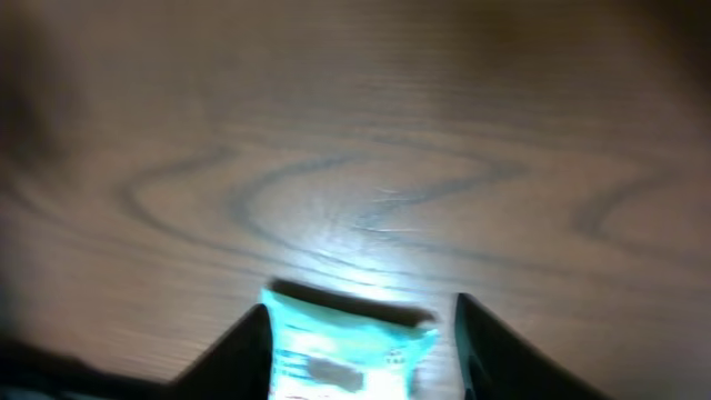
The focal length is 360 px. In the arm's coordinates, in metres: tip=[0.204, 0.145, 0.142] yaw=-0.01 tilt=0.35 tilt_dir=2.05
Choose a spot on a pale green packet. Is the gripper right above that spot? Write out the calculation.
Pale green packet: pixel (347, 355)
Where the gripper would land: (391, 222)
Error right in the image ≈ -0.025 m
Error up in the image ≈ -0.086 m
Image right, in the arm's axes = (cos(yaw), sin(yaw)) = (cos(-0.01), sin(-0.01)) = (1.000, -0.010)
Image up, in the arm's axes = (-sin(yaw), cos(yaw)) = (0.010, 1.000)
Move = error right * image right + error up * image up = -0.025 * (1.000, -0.010) + (-0.086) * (0.010, 1.000) = (-0.026, -0.086) m
Goal = tip + move = (0.204, 0.145) + (-0.026, -0.086) = (0.178, 0.059) m
Distance to move = sqrt((-0.026)^2 + (-0.086)^2) = 0.090 m
Lined up (within 0.02 m)? 0.090 >= 0.02, so no
